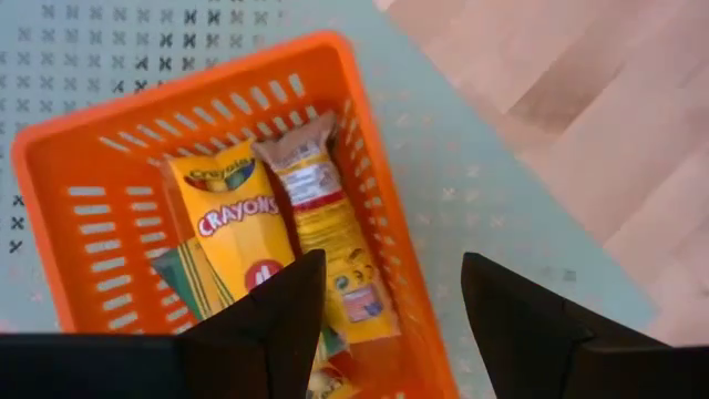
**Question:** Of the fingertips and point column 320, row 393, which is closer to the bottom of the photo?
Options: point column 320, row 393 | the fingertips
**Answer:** point column 320, row 393

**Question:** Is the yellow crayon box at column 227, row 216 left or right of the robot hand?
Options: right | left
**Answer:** left

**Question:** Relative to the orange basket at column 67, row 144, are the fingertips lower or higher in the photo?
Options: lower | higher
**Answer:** lower

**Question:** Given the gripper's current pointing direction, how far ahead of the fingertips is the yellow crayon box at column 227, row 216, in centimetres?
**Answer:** 2.4 centimetres

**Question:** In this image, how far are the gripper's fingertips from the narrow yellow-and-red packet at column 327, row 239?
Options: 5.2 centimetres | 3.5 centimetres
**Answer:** 3.5 centimetres

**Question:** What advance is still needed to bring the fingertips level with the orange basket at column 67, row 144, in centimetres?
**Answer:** 1.8 centimetres

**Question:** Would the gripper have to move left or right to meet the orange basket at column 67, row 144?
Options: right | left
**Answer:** left

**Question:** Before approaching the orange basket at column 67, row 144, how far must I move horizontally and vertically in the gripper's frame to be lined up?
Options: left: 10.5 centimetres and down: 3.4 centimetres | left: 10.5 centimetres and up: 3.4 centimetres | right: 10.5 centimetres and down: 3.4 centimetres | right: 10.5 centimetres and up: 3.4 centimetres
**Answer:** left: 10.5 centimetres and up: 3.4 centimetres

